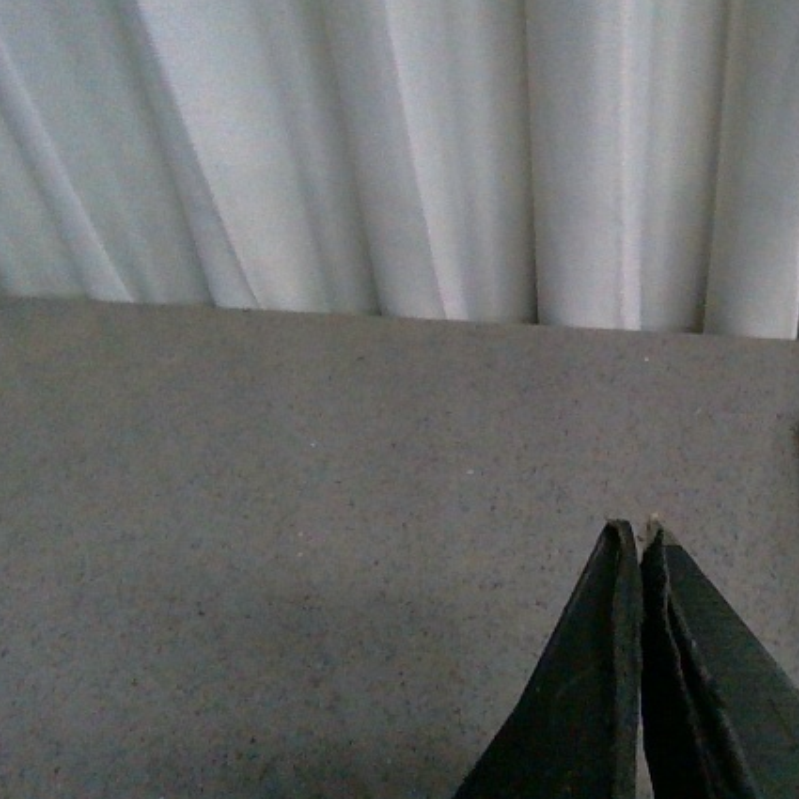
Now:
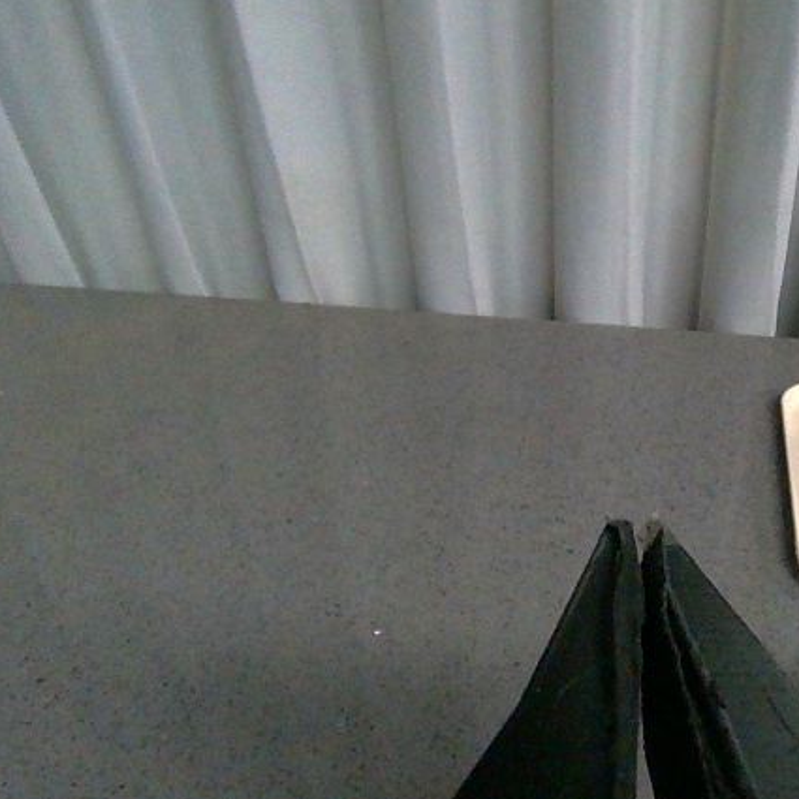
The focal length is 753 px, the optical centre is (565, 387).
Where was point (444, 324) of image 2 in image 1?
[408, 331]
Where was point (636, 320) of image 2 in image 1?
[632, 320]
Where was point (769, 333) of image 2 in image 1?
[790, 335]
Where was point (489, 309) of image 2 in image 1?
[460, 311]
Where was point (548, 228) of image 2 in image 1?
[526, 219]
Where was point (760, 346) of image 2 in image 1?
[780, 353]
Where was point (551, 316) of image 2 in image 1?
[533, 319]
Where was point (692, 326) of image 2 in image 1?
[698, 324]
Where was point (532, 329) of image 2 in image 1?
[511, 337]
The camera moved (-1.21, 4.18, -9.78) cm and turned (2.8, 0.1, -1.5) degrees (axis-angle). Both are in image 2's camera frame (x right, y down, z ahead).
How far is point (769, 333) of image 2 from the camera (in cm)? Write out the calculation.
Same point in image 1: (790, 335)
Lens distortion: small
With the camera's turn undone = (790, 335) rotated by (-2.8, -0.1, 1.5) degrees = (789, 378)
Disparity in y = 378 − 333 = 45 px
Pixels from centre = 378 − 387 = -9 px
Depth = (focal length × move down − pixels from centre × move ahead) / disparity = (753 × 4.18 − (-9) × (-9.78)) / 45 = (3147.54 − 88.02) / 45 = 3059.52 / 45 = 68.0 cm
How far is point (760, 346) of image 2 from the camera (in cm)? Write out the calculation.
Same point in image 1: (780, 353)
Lens distortion: small
With the camera's turn undone = (780, 353) rotated by (-2.8, -0.1, 1.5) degrees = (779, 395)
Disparity in y = 395 − 346 = 49 px
Pixels from centre = 395 − 387 = 8 px
Depth = (focal length × move down − pixels from centre × move ahead) / disparity = (753 × 4.18 − 8 × (-9.78)) / 49 = (3147.54 − (-78.24)) / 49 = 3225.78 / 49 = 65.8 cm
